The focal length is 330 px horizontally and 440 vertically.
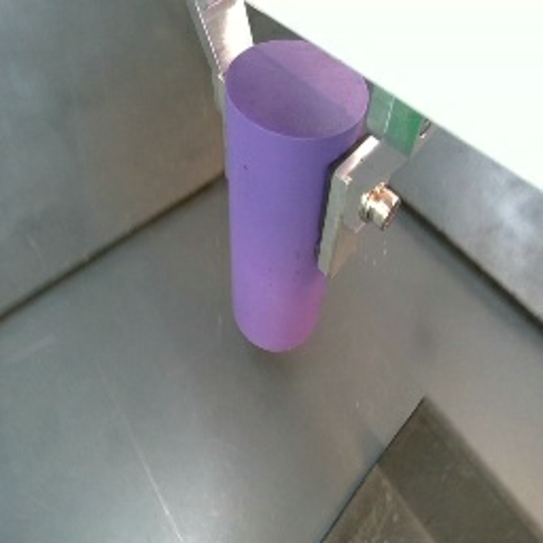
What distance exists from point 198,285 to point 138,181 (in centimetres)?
7.9

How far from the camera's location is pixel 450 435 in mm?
168

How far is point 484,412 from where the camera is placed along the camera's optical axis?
0.211 meters

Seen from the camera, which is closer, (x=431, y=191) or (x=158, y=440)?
(x=158, y=440)

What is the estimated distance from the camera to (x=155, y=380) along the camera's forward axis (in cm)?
21.2

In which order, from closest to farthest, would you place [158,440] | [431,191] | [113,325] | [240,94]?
1. [240,94]
2. [158,440]
3. [113,325]
4. [431,191]

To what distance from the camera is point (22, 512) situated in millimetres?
176

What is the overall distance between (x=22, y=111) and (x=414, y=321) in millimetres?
291

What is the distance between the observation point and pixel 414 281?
0.844 feet

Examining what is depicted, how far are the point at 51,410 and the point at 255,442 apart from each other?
125 millimetres

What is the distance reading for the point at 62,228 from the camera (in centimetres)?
23.4

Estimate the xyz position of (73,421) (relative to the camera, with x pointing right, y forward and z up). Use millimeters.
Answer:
(-115, 198, -66)

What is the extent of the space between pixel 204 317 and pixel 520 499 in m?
0.208

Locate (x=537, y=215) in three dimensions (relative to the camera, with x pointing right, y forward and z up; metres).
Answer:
(0.195, 0.235, 0.032)

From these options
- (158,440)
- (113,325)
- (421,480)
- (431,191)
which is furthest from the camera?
(431,191)

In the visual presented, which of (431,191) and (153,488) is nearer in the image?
(153,488)

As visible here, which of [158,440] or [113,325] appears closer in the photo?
[158,440]

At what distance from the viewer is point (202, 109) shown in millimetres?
279

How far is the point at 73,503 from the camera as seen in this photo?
17.8 cm

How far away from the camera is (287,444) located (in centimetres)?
19.8

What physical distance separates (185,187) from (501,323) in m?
0.257

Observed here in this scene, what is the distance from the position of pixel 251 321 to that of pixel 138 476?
0.092 meters

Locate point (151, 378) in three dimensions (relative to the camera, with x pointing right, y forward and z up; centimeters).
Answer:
(-7.3, 21.3, -5.0)
